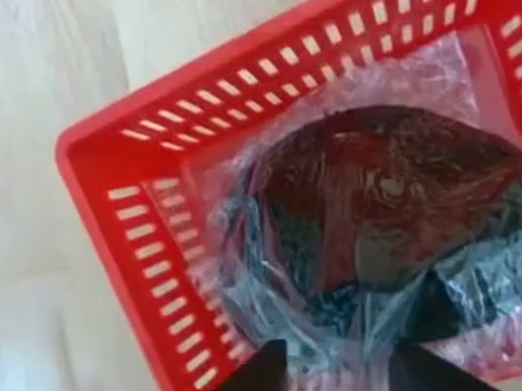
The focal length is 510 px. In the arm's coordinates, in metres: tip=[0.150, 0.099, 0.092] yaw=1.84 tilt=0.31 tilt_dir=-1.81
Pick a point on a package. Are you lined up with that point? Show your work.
Package: at (405, 230)
Where the gripper would land: (347, 340)
Offset right in the picture ≈ 0.011 m
Offset up in the picture ≈ 0.026 m
Picture right, in the arm's axes = (cos(yaw), sin(yaw)) = (cos(1.84), sin(1.84)) = (-0.266, 0.964)
Picture up, in the arm's axes = (-sin(yaw), cos(yaw)) = (-0.964, -0.266)
Move = offset right * picture right + offset up * picture up = 0.011 * (-0.266, 0.964) + 0.026 * (-0.964, -0.266) = (-0.028, 0.004) m
New position = tip + move = (0.150, 0.099) + (-0.028, 0.004) = (0.122, 0.103) m
Distance to move = sqrt((-0.028)^2 + 0.004^2) = 0.028 m
Lined up (within 0.02 m)? 0.028 >= 0.02, so no
